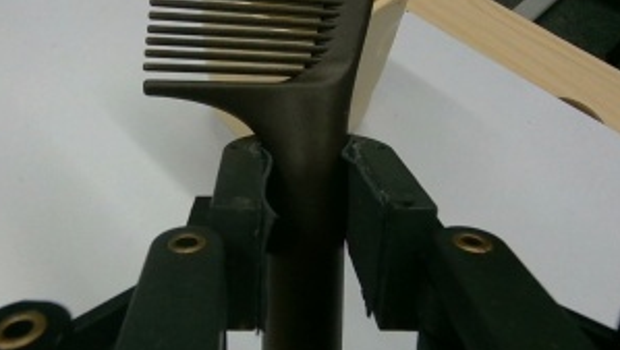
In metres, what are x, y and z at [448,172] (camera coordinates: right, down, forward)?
(0.085, -0.002, 0.288)

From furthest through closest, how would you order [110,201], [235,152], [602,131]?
[602,131] → [110,201] → [235,152]

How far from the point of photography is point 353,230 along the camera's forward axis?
0.311 ft

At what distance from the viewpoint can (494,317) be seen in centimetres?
5.8

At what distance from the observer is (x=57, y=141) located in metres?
0.26

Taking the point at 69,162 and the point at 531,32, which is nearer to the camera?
the point at 69,162

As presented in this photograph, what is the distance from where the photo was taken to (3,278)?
220 mm

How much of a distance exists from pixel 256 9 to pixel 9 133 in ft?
0.80

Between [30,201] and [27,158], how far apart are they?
0.03 m

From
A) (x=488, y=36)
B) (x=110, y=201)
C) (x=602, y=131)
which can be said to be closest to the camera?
(x=110, y=201)

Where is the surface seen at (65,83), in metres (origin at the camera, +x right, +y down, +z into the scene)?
(-0.165, -0.061, 0.286)

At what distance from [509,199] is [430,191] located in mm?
48

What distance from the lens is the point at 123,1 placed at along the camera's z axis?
332 mm

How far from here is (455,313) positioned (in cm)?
6.4

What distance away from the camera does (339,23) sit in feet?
0.32

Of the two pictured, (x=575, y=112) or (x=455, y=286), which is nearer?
(x=455, y=286)

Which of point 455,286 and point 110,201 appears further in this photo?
point 110,201

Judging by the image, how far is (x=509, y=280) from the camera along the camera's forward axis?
0.07 meters

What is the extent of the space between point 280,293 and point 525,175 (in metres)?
0.24

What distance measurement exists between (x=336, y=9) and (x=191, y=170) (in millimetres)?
190

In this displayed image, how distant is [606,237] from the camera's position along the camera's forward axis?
0.920 feet

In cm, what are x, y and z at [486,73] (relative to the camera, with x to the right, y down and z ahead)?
(12.7, -7.4, 33.7)

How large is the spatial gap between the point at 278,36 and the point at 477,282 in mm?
62
